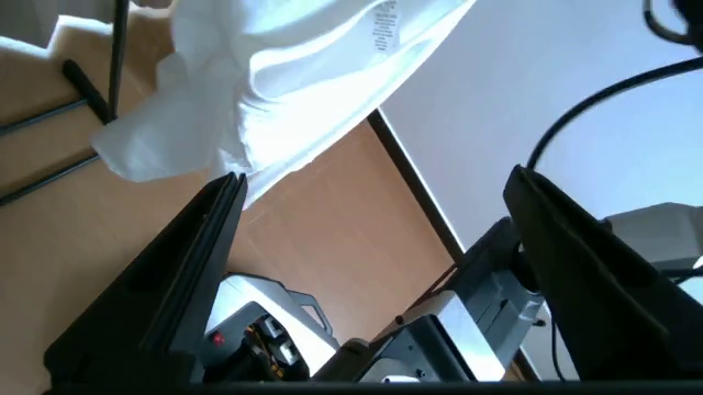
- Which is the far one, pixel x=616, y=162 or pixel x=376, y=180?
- pixel x=376, y=180
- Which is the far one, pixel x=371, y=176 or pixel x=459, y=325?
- pixel x=371, y=176
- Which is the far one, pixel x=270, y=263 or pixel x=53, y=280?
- pixel x=270, y=263
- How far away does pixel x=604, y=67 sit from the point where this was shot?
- 1.043 metres
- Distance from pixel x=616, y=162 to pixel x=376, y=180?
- 0.900 metres
